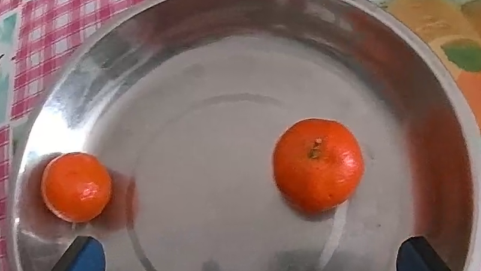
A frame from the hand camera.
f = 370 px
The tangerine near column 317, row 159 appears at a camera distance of 14.7 cm.
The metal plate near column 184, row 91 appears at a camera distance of 21.0 cm.
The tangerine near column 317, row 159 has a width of 3.9 cm.
